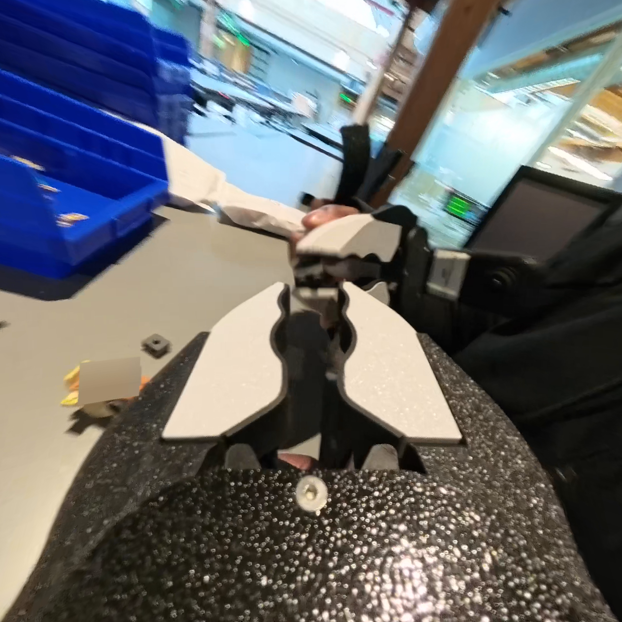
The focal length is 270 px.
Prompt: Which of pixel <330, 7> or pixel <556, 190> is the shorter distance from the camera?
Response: pixel <556, 190>

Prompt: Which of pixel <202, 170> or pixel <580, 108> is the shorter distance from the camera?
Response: pixel <202, 170>

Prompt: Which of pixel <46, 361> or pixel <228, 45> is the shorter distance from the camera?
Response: pixel <46, 361>

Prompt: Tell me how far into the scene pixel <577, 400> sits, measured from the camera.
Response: approximately 214mm

